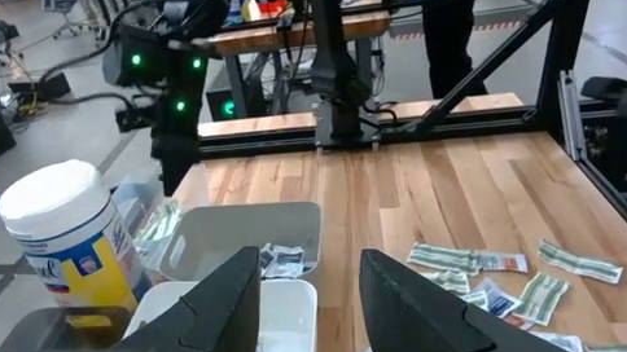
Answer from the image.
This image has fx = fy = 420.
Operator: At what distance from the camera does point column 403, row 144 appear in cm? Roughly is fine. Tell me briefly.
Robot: Somewhere near 82cm.
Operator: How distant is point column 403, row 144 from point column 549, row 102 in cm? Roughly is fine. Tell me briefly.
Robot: The distance is about 25cm.
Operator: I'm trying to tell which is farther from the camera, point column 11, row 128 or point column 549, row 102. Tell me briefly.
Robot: It's point column 11, row 128.
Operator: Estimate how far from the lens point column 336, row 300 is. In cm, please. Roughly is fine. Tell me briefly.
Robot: It's roughly 52cm from the lens.
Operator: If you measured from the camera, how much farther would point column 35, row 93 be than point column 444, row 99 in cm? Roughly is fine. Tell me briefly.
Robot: Close to 294cm.
